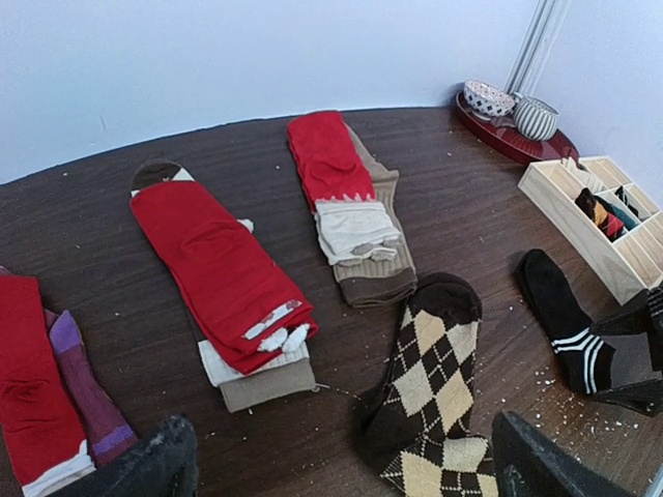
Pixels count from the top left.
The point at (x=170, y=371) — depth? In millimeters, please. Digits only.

249

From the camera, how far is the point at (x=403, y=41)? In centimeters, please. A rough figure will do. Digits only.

53

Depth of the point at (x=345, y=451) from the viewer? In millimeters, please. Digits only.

234

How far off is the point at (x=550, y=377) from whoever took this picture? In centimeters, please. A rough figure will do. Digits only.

30

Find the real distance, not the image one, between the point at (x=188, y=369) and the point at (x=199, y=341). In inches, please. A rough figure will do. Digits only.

1

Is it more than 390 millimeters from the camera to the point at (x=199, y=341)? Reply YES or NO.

NO

